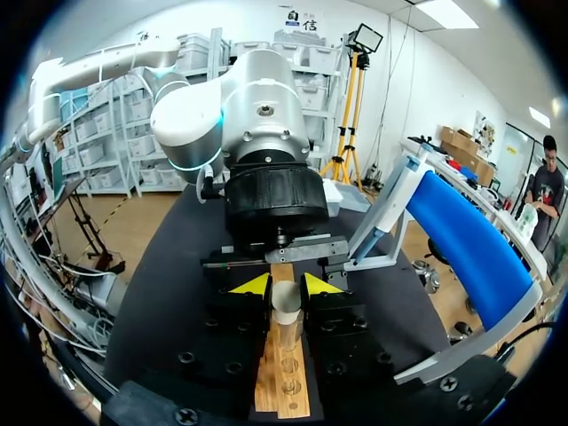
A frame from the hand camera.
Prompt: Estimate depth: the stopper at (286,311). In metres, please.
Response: 0.10m

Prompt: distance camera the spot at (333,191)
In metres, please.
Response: 0.56m

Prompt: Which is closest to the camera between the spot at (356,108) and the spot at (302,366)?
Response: the spot at (302,366)

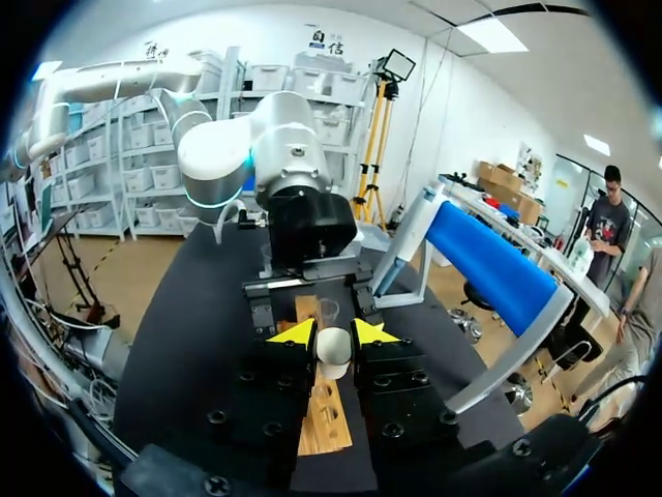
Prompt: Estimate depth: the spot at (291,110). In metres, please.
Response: 0.26m

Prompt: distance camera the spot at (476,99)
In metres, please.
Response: 2.13m

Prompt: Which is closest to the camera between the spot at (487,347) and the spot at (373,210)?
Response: the spot at (487,347)

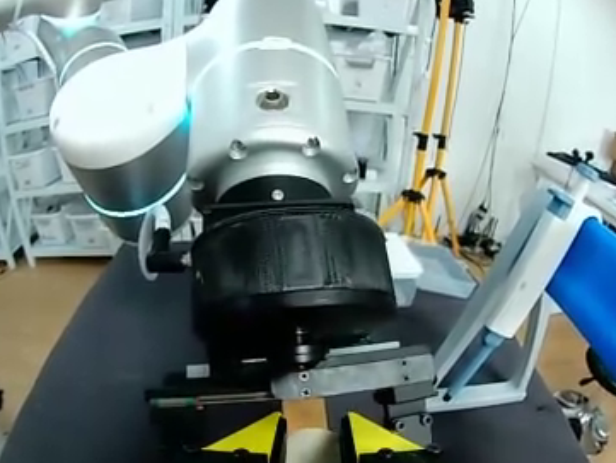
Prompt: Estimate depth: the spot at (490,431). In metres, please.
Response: 0.32m

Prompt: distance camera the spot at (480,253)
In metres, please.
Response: 2.41m

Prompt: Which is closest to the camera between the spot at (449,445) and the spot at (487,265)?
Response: the spot at (449,445)

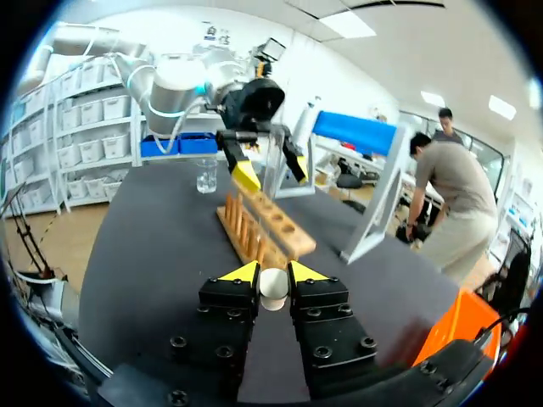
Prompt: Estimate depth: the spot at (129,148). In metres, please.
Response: 1.44m

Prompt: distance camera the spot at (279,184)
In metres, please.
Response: 0.51m

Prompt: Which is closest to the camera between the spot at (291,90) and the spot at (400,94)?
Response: the spot at (291,90)

